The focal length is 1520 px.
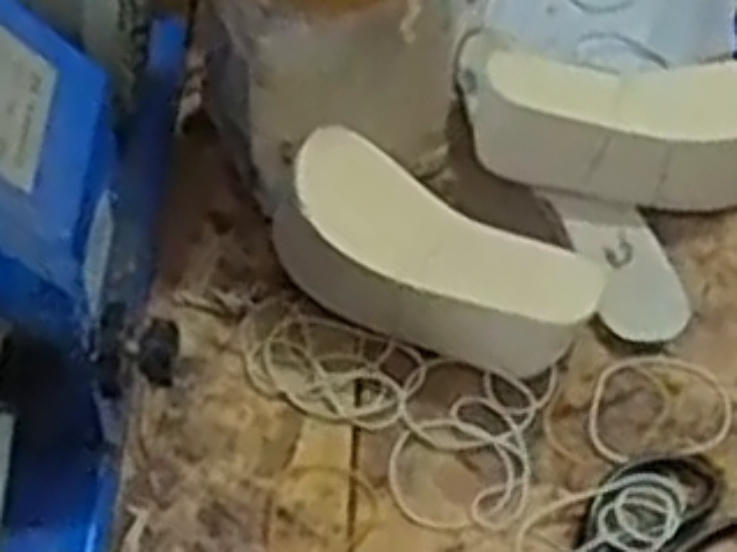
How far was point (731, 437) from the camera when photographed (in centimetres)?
80.0

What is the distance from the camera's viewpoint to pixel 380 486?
2.576ft

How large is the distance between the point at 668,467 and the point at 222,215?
30.2 centimetres

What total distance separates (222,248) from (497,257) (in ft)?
0.574

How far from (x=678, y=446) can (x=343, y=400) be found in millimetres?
181

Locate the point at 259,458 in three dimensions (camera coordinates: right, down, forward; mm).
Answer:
(-57, 96, 797)

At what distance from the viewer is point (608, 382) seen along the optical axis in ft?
2.713

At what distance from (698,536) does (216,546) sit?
0.245m

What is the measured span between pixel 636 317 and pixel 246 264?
225 mm

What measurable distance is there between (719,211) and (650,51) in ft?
0.494

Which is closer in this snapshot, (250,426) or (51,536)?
(51,536)

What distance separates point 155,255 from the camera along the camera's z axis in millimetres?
853

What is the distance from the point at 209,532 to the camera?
765 millimetres

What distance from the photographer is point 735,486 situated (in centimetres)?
77.8

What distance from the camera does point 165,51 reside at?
2.979 feet

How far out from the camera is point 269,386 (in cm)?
82.5

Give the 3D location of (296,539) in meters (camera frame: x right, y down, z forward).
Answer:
(-0.036, 0.134, 0.767)

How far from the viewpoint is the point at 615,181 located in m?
0.888

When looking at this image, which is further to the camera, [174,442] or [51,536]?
[174,442]

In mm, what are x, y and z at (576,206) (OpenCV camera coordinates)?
(120, -40, 878)
